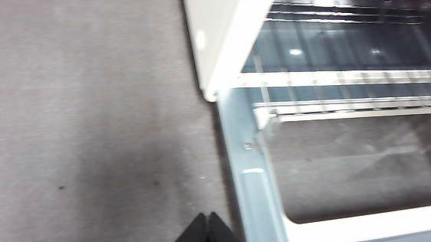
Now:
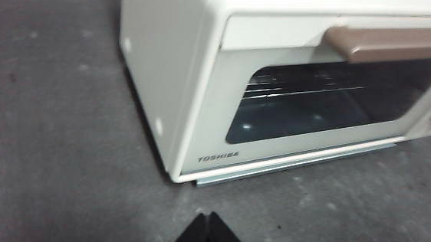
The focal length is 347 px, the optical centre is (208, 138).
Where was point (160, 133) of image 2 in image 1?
[200, 47]
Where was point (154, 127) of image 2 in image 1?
[195, 41]
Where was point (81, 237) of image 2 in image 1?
[113, 138]
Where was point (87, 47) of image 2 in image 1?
out of view
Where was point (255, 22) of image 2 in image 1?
out of view
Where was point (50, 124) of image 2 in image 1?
[95, 25]
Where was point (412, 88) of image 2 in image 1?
out of view
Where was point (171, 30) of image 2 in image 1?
out of view
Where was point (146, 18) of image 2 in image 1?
out of view
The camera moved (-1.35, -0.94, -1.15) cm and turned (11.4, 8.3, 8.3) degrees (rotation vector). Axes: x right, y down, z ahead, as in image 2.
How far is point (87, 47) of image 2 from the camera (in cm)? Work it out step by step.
Same point in image 1: out of view, so can't triangulate
Estimated depth ≈ 46.0 cm
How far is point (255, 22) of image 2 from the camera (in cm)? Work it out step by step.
Same point in image 1: out of view, so can't triangulate
Estimated depth ≈ 20.3 cm
